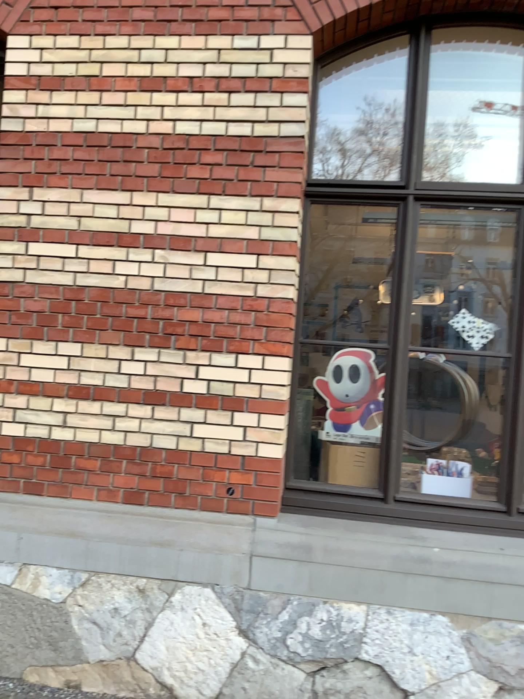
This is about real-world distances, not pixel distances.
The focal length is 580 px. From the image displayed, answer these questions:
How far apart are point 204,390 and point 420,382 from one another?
112 centimetres

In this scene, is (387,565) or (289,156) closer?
(387,565)

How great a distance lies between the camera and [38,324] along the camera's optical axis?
2.93 metres

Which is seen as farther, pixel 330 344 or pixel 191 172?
pixel 330 344

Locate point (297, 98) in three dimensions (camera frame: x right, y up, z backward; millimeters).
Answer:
(181, 1209, -2871)

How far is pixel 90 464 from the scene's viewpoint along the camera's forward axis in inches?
113

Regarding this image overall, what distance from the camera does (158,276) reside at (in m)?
2.85

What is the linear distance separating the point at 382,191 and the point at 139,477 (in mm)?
1897

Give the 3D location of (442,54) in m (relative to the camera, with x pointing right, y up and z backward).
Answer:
(1.16, 1.84, -3.71)

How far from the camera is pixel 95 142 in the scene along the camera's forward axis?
2910 mm

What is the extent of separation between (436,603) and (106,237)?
2.31m

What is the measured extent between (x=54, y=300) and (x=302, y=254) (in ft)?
4.21

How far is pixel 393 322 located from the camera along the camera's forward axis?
2.97 meters

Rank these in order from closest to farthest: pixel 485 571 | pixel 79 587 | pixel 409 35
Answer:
pixel 485 571 < pixel 79 587 < pixel 409 35

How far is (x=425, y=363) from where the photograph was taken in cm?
298

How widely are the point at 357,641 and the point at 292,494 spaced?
727 millimetres

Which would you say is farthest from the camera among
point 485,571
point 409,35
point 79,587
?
point 409,35

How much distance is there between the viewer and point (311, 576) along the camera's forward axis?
2.64m

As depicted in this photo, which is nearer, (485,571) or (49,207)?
(485,571)

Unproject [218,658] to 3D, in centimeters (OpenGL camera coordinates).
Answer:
(-20, -146, -268)

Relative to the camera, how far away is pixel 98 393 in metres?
2.88

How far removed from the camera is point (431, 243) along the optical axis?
464cm

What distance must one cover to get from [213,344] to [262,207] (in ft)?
2.30
